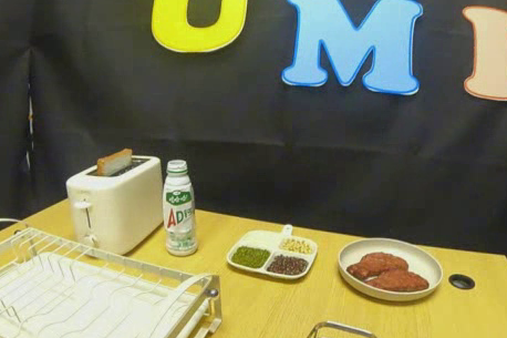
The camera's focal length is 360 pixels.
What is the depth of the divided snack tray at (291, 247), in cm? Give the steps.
Physical size ≈ 15.2 cm
Edge pixels: (238, 241), (313, 259)
Size in the image = √((313 − 238)² + (259 − 241)²) = 77 px
Depth = focal length × physical size ÷ size in the image = 360 × 15.2 ÷ 77 = 71.1 cm
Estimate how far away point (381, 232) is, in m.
0.928
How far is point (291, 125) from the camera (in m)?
0.859
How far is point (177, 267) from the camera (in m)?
0.619
